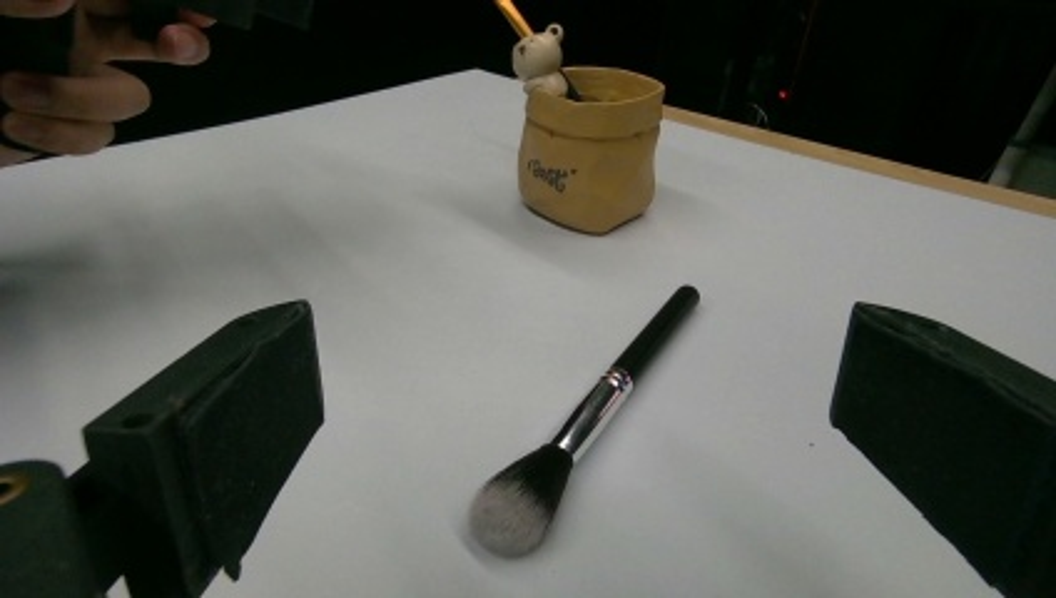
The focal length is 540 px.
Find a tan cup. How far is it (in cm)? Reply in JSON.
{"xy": [589, 140], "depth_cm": 28.7}
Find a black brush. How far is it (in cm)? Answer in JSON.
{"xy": [519, 497], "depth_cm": 15.8}
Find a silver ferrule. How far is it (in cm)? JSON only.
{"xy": [596, 409], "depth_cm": 19.2}
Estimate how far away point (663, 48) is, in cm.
134.2
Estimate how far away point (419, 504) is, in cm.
17.6
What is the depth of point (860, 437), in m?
0.086
